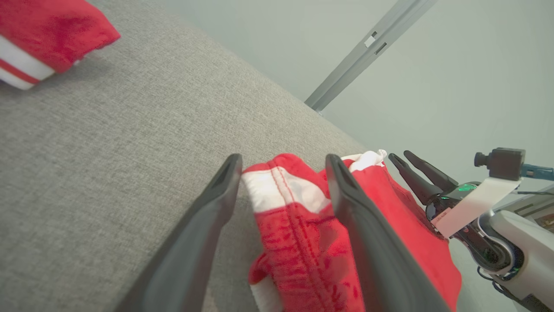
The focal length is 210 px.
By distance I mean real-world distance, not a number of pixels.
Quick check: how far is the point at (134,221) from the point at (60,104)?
0.079 m
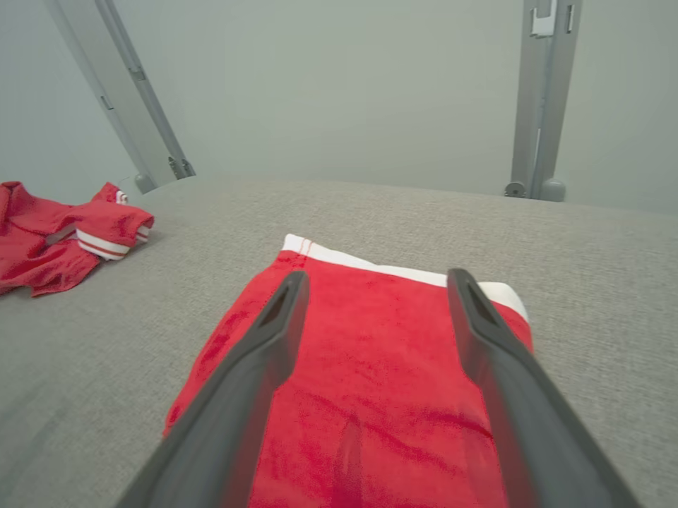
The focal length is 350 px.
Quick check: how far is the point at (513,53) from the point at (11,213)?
0.692 m
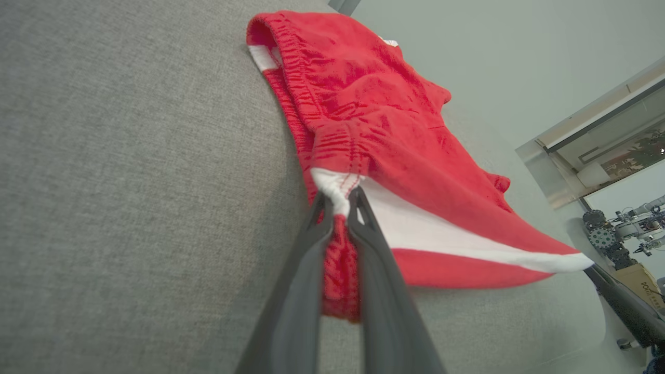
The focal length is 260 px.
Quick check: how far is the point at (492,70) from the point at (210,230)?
1.006 m
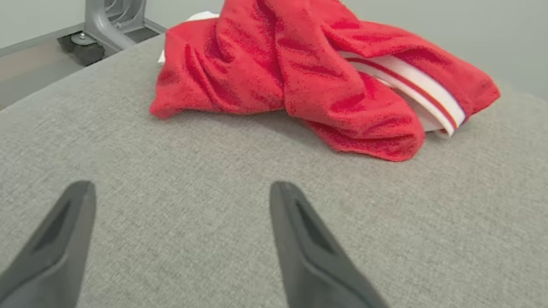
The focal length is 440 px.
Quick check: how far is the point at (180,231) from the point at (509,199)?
0.210 m
